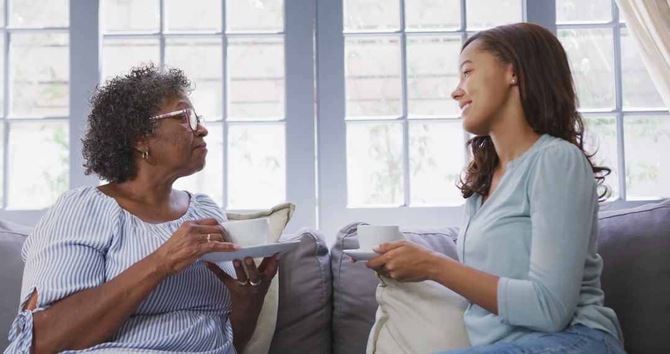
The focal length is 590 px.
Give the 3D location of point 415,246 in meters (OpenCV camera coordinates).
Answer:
(0.19, 0.16, 1.42)

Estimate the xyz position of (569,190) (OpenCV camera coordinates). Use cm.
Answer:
(50, 3, 126)

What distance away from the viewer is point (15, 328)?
1.56 metres

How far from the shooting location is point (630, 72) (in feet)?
8.73

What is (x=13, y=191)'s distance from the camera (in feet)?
8.50

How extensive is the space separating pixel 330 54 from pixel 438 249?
3.39 ft

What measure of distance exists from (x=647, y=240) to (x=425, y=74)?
1169 millimetres

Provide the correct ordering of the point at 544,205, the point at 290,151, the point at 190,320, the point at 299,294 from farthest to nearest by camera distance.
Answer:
the point at 290,151, the point at 299,294, the point at 190,320, the point at 544,205

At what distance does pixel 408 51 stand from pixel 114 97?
1.37 m

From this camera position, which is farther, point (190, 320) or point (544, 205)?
point (190, 320)

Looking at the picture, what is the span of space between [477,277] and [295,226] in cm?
126

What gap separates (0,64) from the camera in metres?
2.64

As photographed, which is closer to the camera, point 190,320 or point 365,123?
point 190,320

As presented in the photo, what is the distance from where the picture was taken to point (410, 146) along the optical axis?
2627mm

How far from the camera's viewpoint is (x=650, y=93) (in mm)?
2654

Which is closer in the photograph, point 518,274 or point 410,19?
point 518,274

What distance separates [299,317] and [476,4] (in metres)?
1.62

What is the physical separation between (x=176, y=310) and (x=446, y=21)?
1.76 metres

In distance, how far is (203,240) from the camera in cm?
140

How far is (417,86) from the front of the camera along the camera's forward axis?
8.68 feet

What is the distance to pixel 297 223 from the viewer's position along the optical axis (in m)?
2.49

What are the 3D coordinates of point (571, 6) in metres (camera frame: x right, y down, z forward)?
(1.06, -0.77, 2.68)

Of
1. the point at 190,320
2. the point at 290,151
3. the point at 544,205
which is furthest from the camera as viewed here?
the point at 290,151
